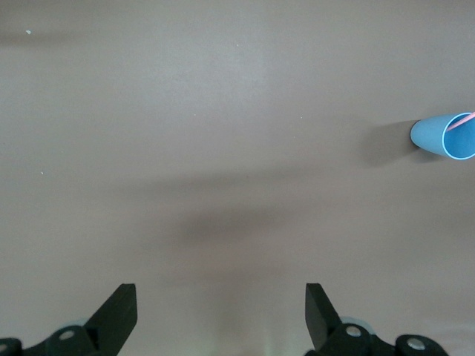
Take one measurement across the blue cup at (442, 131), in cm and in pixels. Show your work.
Actual size ≈ 7.1 cm
Endpoints: (442, 115), (442, 155)
Size in the image = 155 - 115 = 40 px
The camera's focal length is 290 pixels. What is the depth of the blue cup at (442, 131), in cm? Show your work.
Distance from the camera = focal length × actual size / size in the image = 290 × 7.1 / 40 = 51.5 cm
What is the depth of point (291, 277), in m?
0.630
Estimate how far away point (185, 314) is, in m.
0.638
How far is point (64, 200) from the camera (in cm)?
55.6
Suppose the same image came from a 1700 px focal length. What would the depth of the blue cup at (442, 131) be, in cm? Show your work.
Distance from the camera = focal length × actual size / size in the image = 1700 × 7.1 / 40 = 301.8 cm
